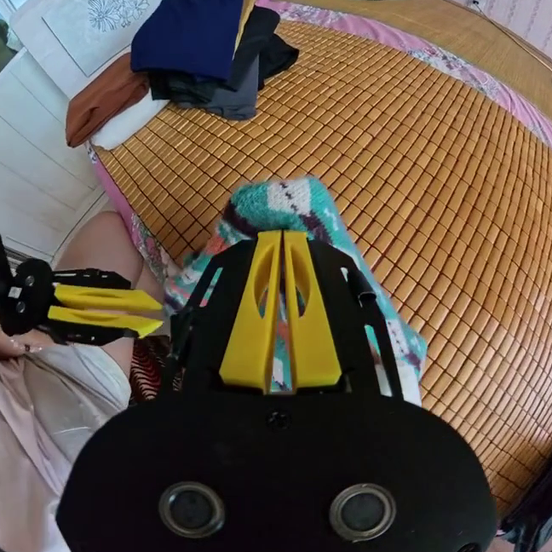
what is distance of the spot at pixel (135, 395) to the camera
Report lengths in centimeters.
Somewhere near 40.7 cm.

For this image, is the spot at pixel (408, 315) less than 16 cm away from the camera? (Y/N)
N

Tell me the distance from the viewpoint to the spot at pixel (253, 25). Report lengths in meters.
Roughly 0.345 m from the viewpoint.

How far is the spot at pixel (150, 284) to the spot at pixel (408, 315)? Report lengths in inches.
roughly 19.5 in

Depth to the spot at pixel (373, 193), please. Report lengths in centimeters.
The depth is 36.2 cm.

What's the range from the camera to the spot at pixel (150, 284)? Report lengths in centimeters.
48.5 cm, roughly.

